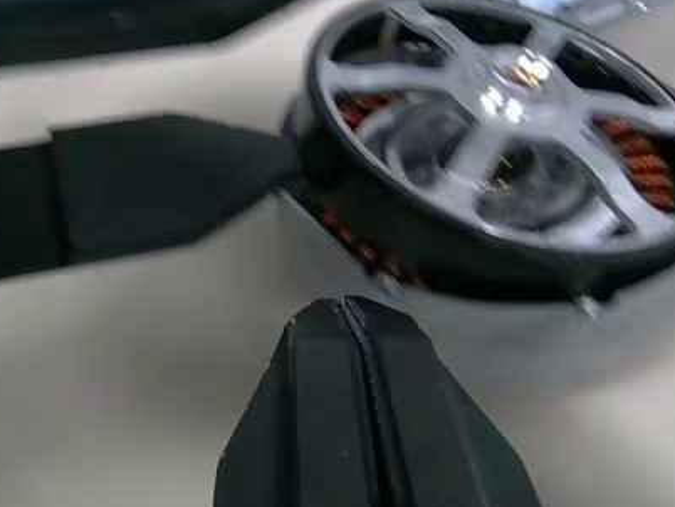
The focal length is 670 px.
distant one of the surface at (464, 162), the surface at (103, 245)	The surface at (464, 162)
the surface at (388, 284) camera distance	13.7 centimetres
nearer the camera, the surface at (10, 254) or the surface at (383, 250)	The surface at (10, 254)
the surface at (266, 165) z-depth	13.3 centimetres
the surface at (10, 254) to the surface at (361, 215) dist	6.6 centimetres
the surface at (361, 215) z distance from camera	13.2 centimetres
